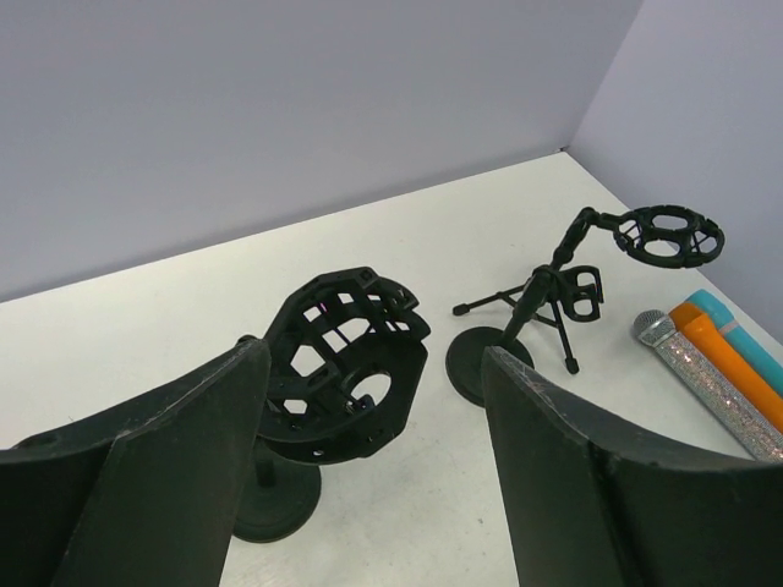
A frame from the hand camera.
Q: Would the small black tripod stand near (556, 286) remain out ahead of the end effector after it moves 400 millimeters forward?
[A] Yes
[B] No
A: B
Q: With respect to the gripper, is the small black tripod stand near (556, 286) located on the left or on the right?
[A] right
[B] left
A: A
